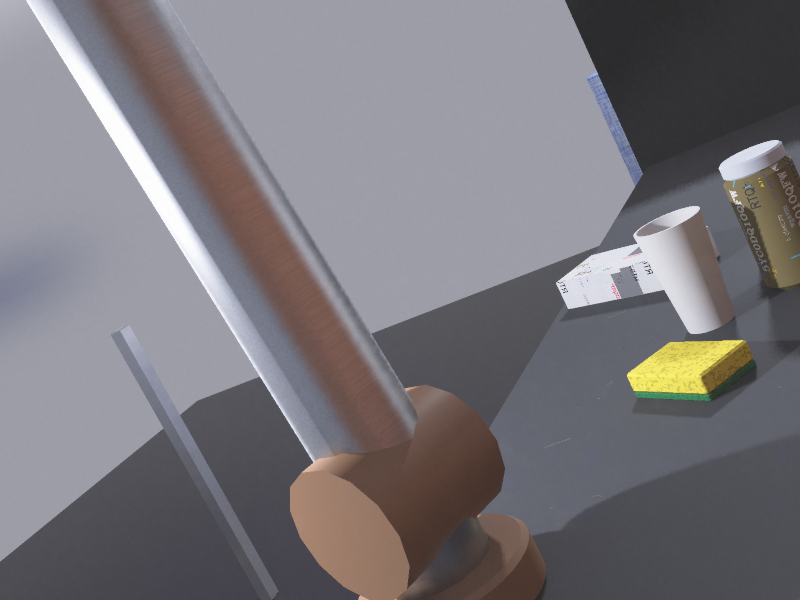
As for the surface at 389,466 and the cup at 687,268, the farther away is the cup at 687,268.
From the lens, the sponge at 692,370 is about 82.1 cm away.
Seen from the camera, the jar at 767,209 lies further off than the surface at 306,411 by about 30.5 cm.
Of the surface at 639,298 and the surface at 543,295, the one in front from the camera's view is the surface at 639,298.
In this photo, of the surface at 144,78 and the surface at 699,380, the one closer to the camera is the surface at 144,78.
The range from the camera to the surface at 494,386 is 416.4 cm.
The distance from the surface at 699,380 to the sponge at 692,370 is 1.6 cm.
